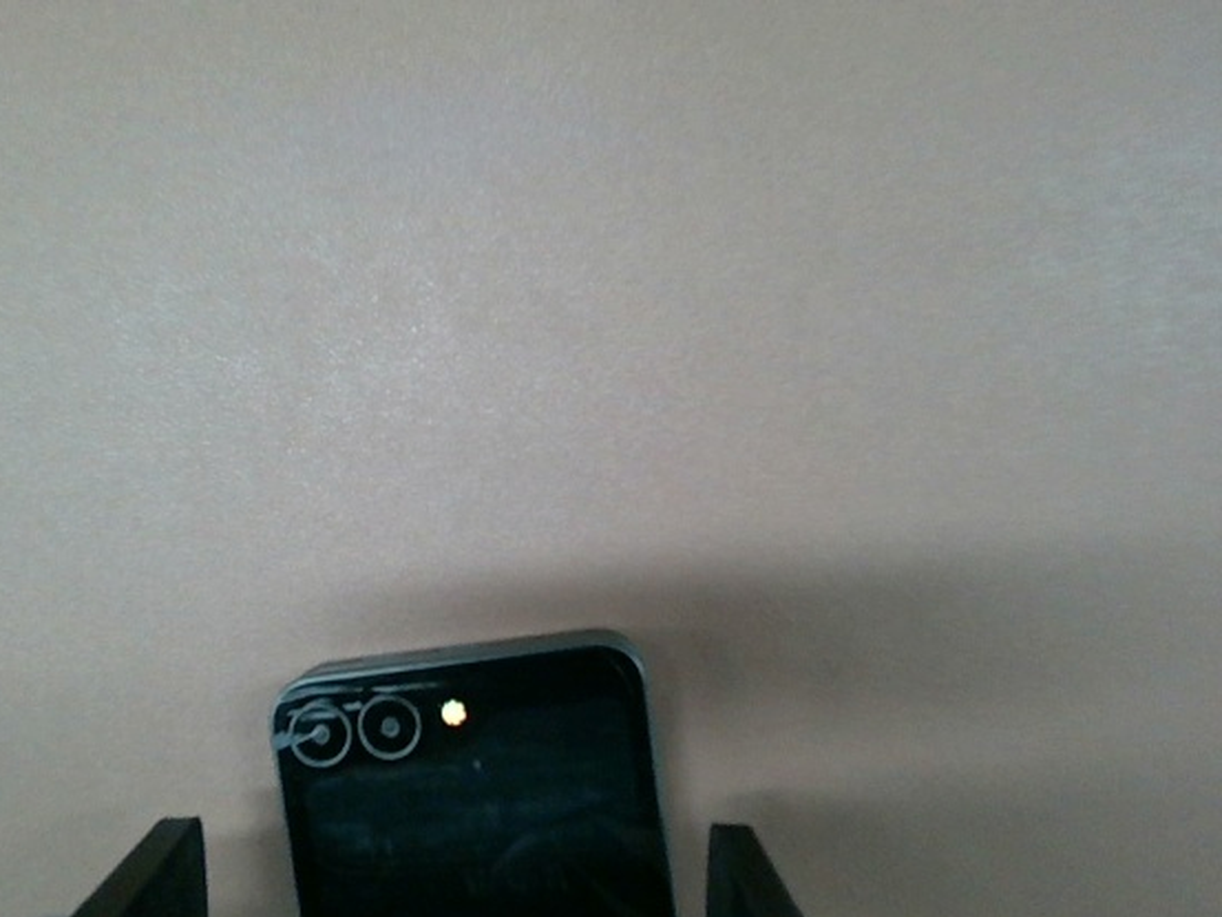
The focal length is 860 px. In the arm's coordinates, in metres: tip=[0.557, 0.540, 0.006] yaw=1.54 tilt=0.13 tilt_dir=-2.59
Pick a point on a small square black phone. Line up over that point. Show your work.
Small square black phone: at (471, 862)
Going straight down, the gripper lands at: (464, 844)
Offset right in the picture ≈ 0.002 m
Offset up in the picture ≈ -0.002 m
Picture right, in the arm's axes = (cos(yaw), sin(yaw)) = (cos(1.54), sin(1.54)) = (0.031, 1.000)
Picture up, in the arm's axes = (-sin(yaw), cos(yaw)) = (-1.000, 0.031)
Move = offset right × picture right + offset up × picture up = 0.002 × (0.031, 1.000) + (-0.002) × (-1.000, 0.031) = (0.002, 0.002) m
Goal = tip + move = (0.557, 0.540) + (0.002, 0.002) = (0.559, 0.542) m
Distance to move = √(0.002² + 0.002²) = 0.003 m
Lined up before moving (within 0.02 m)? 0.003 < 0.02, so yes
